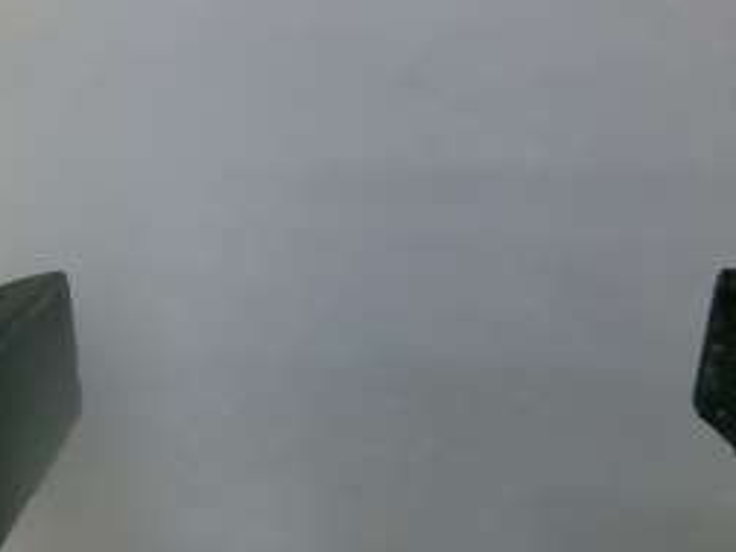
- Checking: how far is the spot at [240, 308] from my camera right now in millimetres? Roughly is fine.
= 170
- Camera distance of the spot at [39, 65] in millimetres? Roughly is fine.
= 238
- what is distance between the spot at [731, 71] and the spot at [39, 65]
Report lengths in millimetres. Roughly is fine.
= 244
- depth of the spot at [7, 144] relative to the spot at [173, 346], how much more
Report lengths in millimetres. Roughly is fine.
= 49
- If I'm looking through this camera, how far away is the spot at [267, 80] in millimetres? Roughly is fine.
= 218
- distance from the spot at [7, 144] to the spot at [267, 80] in millimetres? Roughly is fine.
= 95
- Which one's further back, the spot at [731, 71] or the spot at [620, 442]?
= spot at [731, 71]
- how far apart the spot at [620, 442] and the spot at [173, 346]
Report lengths in millimetres. Roughly is fine.
= 110
